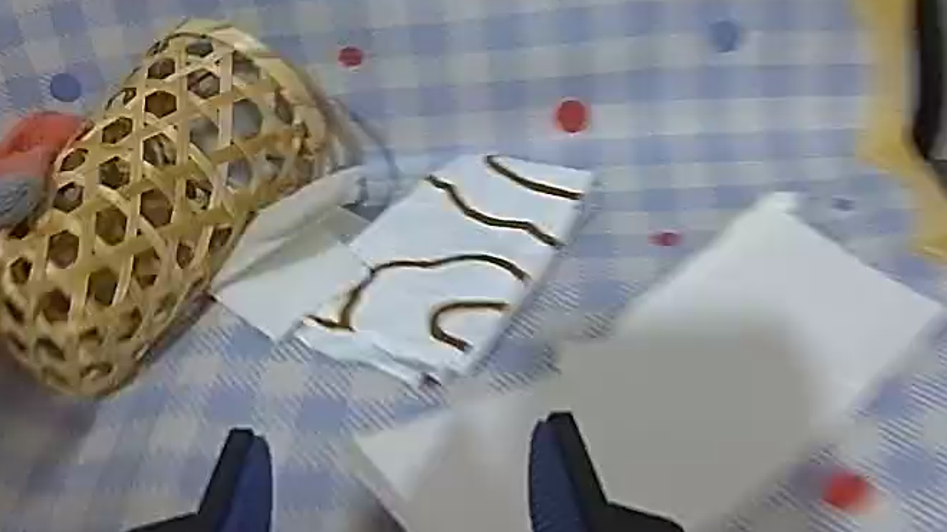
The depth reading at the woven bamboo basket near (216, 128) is 31.2 centimetres.
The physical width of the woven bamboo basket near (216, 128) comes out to 6.9 centimetres.
